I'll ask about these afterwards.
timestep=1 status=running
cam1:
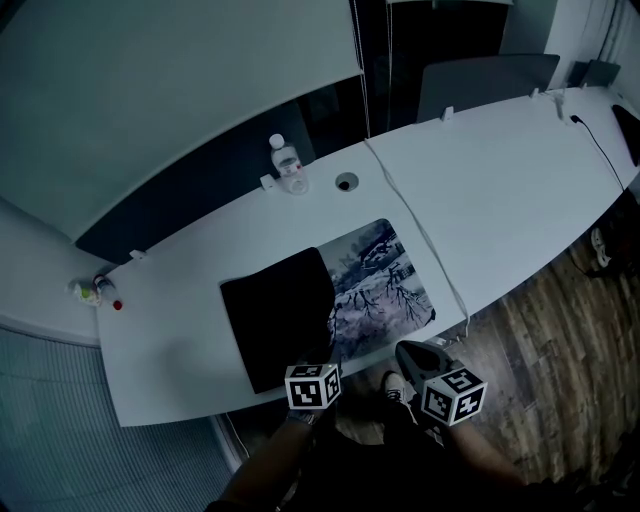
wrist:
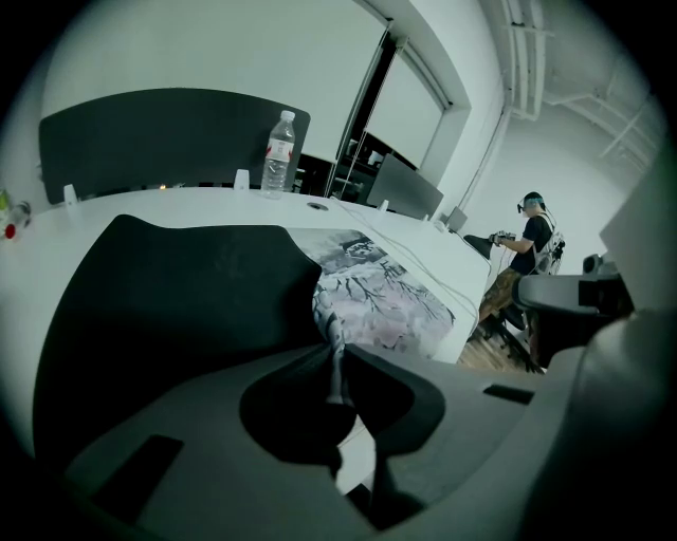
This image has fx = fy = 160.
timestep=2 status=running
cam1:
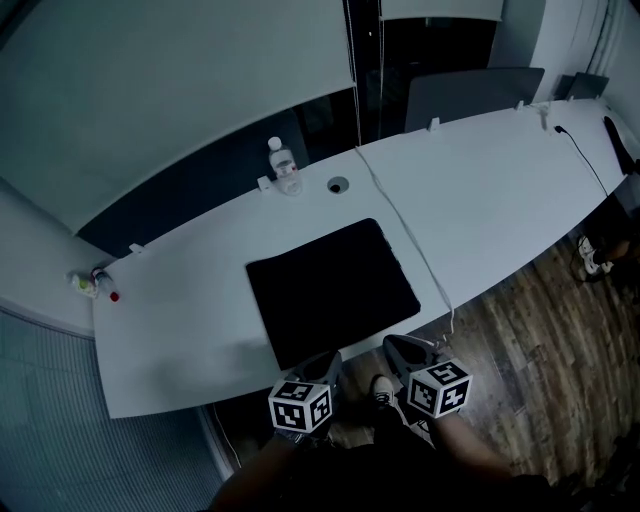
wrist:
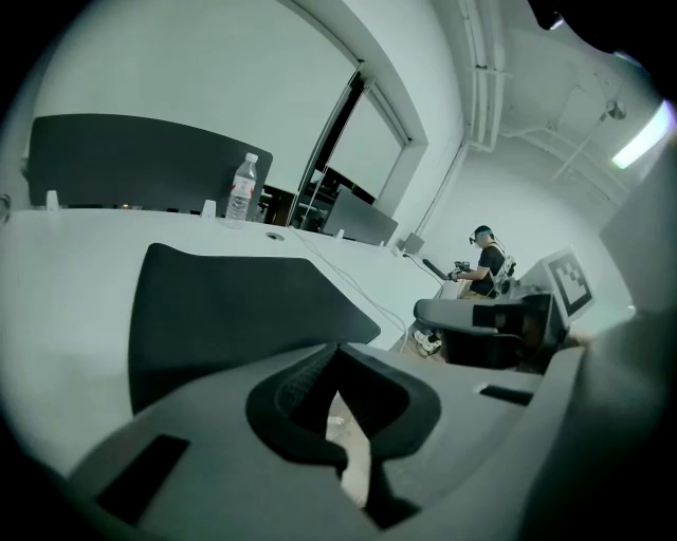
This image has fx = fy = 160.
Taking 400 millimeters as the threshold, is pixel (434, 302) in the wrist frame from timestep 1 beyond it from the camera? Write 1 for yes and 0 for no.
0
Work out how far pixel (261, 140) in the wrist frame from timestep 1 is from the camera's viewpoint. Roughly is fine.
330 millimeters.
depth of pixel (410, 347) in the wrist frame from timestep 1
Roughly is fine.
168 millimeters.
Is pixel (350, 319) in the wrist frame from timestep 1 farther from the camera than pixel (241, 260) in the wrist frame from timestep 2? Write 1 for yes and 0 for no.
0
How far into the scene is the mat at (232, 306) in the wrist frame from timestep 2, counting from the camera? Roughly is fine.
218 millimeters.
